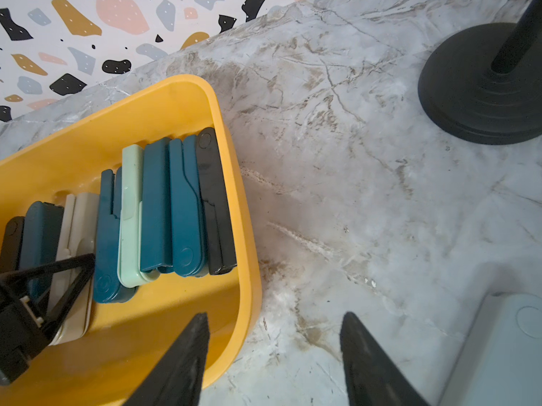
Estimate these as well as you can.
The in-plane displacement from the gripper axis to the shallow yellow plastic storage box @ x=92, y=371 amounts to 18.4 cm left and 17.1 cm down.
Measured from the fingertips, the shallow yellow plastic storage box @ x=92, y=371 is 26.3 cm away.
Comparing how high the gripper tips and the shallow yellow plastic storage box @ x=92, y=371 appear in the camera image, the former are higher.
